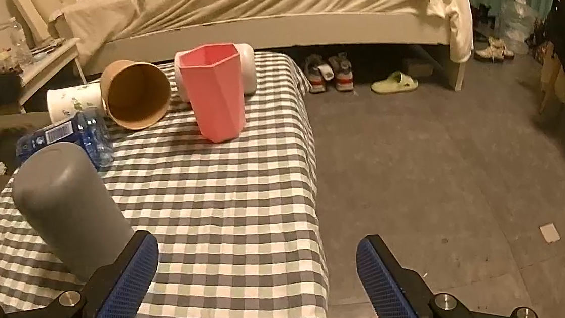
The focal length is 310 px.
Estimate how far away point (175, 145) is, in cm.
35.3
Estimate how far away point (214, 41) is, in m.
1.238
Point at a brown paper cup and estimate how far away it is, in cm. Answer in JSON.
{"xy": [136, 92], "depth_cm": 43.2}
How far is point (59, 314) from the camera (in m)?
0.063
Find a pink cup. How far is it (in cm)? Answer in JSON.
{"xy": [209, 69], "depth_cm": 28.6}
